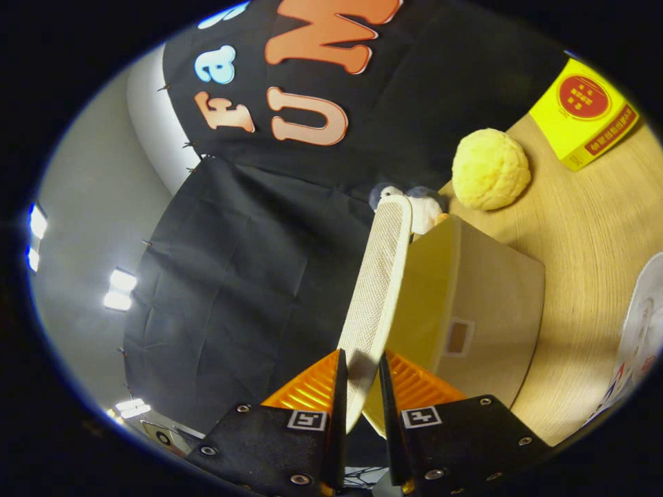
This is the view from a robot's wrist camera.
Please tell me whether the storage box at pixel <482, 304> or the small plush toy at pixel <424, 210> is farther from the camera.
From the camera's viewpoint, the farther of the storage box at pixel <482, 304> and the small plush toy at pixel <424, 210> is the small plush toy.
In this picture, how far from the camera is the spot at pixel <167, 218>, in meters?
The spot at pixel <167, 218> lies at roughly 1.035 m from the camera.
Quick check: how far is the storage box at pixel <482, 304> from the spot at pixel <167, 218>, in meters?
Between the storage box at pixel <482, 304> and the spot at pixel <167, 218>, the distance is 1.411 m.
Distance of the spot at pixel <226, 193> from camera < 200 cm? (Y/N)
Y
